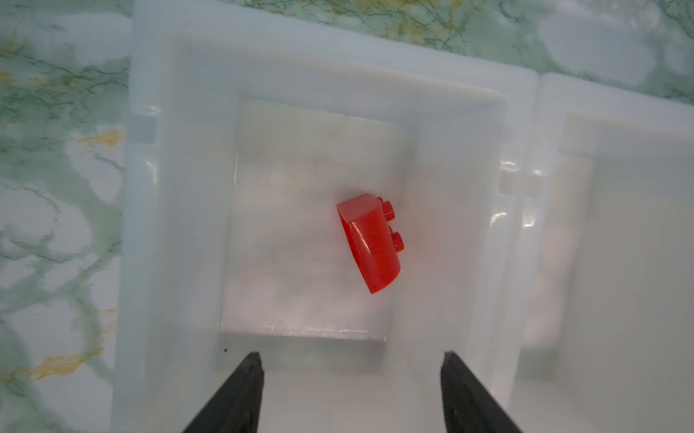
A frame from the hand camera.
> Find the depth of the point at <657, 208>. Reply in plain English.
In this image, the depth of the point at <657, 208> is roughly 14.3 cm.
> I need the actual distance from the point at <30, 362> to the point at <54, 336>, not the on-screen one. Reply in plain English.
The estimated distance from the point at <54, 336> to the point at <30, 362> is 1.8 cm.
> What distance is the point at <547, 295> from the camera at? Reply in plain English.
The depth of the point at <547, 295> is 19.5 cm.
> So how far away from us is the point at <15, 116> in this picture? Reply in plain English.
From where the picture was taken, the point at <15, 116> is about 14.2 cm away.
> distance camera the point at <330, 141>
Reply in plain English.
The picture puts the point at <330, 141> at a depth of 16.1 cm.
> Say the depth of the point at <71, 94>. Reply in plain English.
Relative to the camera, the point at <71, 94> sits at a depth of 14.3 cm.
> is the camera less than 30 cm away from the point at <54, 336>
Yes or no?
Yes.
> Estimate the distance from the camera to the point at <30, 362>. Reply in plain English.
The point at <30, 362> appears at a camera distance of 16.2 cm.
